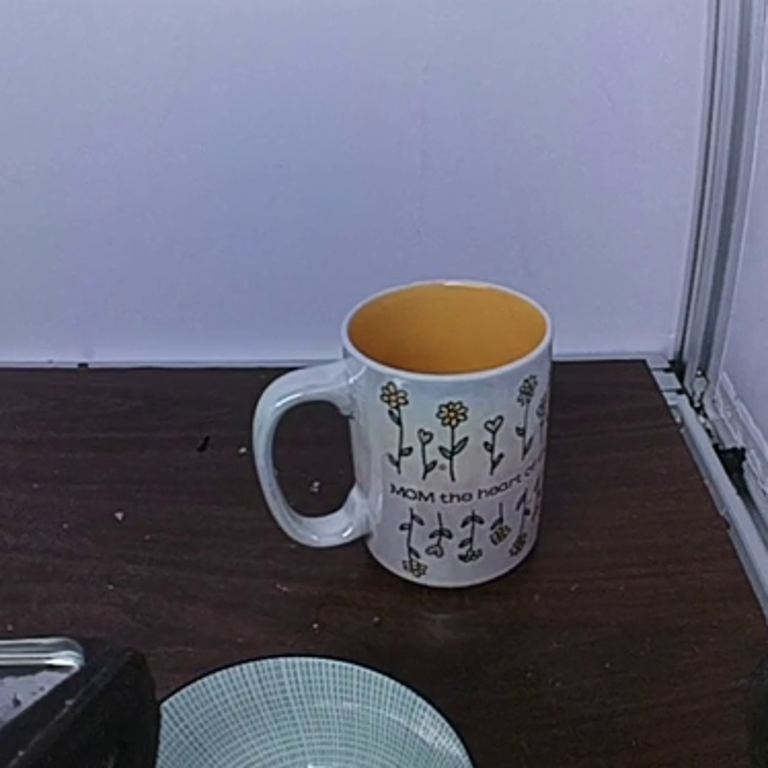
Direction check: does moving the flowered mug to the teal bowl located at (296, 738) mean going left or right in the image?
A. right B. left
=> B
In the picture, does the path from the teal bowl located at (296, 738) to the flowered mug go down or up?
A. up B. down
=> A
